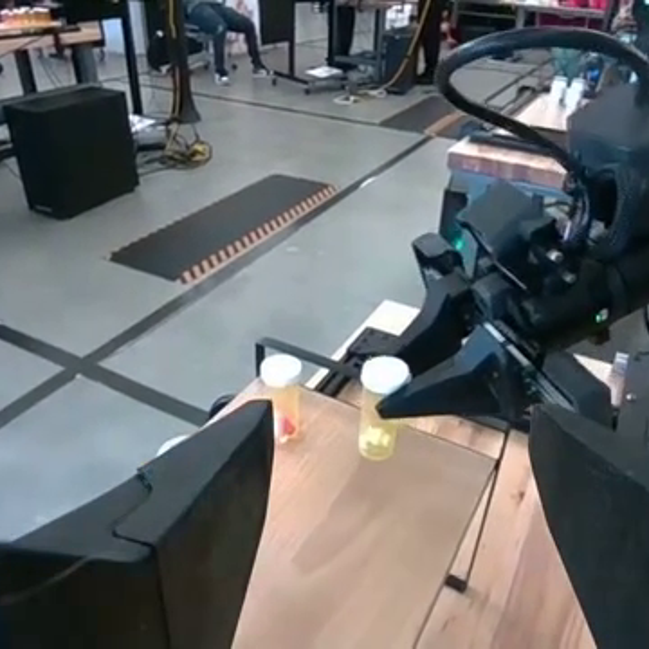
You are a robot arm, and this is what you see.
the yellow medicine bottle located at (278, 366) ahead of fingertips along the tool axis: 255 millimeters
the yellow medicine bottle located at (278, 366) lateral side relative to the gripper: left
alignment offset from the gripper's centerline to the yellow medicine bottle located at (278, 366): left: 65 millimeters / down: 99 millimeters
